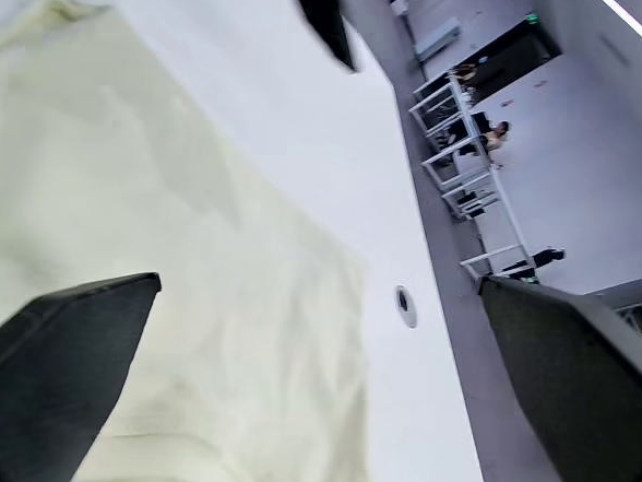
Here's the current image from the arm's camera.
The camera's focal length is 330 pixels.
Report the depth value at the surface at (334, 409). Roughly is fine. The surface at (334, 409) sits 25 centimeters from the camera.
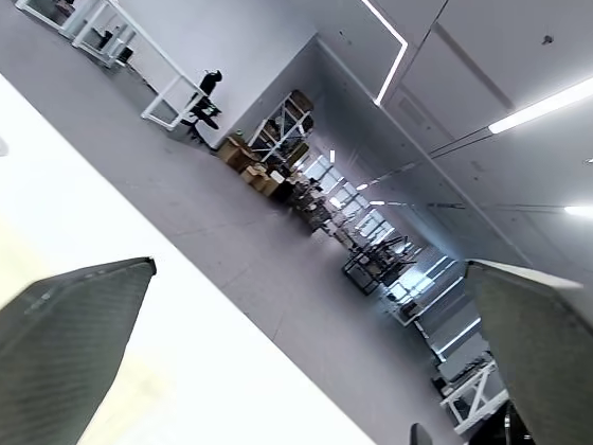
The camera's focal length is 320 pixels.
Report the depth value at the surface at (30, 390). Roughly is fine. The surface at (30, 390) sits 5 centimeters from the camera.
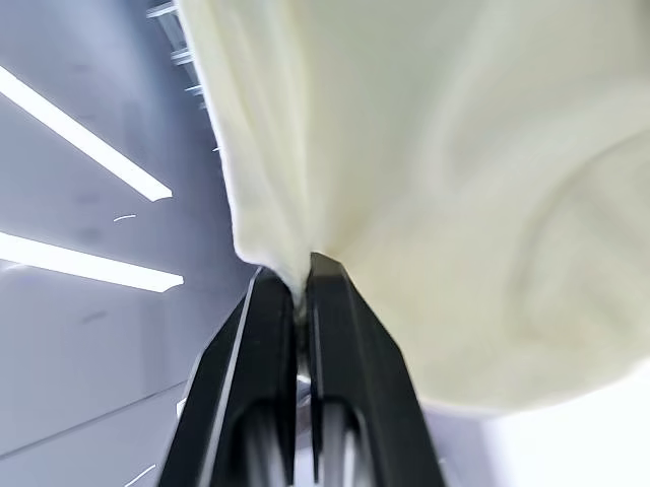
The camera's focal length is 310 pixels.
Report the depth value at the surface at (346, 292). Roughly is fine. The surface at (346, 292) sits 7 centimeters from the camera.
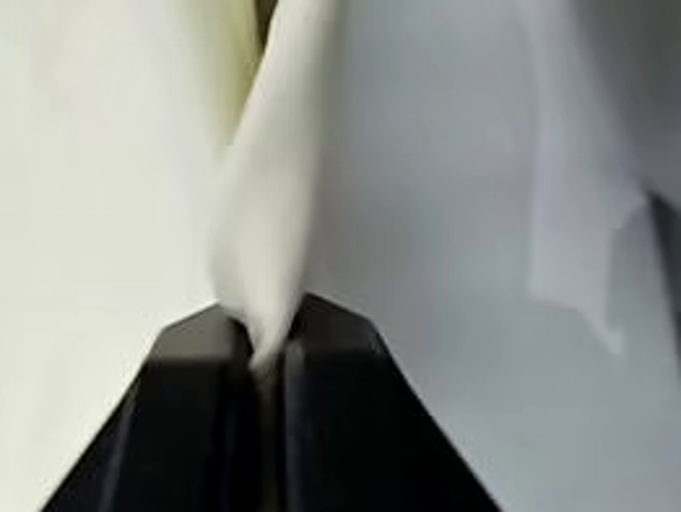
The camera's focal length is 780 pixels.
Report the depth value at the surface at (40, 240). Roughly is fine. The surface at (40, 240) sits 22 centimeters from the camera.
